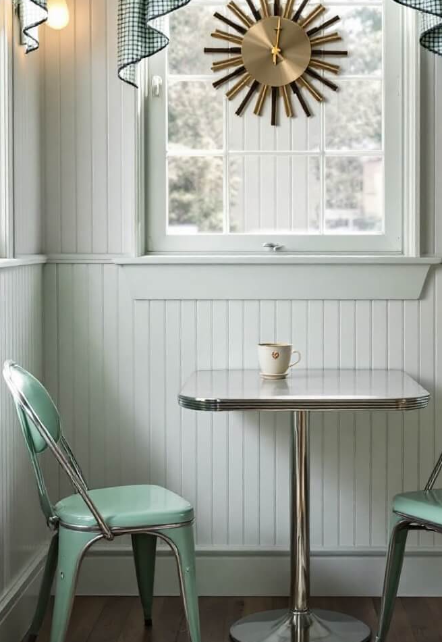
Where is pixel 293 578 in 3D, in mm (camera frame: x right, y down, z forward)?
(221, 779, 2979)

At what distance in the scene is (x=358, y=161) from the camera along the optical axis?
3.38 meters

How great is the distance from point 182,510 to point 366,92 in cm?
159

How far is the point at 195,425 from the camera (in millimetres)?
3426

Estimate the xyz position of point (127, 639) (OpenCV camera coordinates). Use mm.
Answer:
(-284, 967, 3025)

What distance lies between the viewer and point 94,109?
11.0 ft

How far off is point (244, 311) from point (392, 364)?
54 cm

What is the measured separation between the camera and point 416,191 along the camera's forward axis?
3.28 m

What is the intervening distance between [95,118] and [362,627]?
1.88 meters

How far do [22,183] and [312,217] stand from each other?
3.25 ft

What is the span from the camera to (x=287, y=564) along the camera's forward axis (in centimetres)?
341

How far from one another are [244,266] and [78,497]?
38.4 inches

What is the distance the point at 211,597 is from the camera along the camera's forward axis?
341 cm

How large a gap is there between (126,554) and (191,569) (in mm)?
766

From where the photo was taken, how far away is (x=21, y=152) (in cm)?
311

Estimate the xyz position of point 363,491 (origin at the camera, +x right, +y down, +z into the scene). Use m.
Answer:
(0.50, 0.59, 3.40)

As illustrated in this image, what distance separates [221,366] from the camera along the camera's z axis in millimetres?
3387

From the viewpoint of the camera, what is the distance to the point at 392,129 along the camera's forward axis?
334 cm
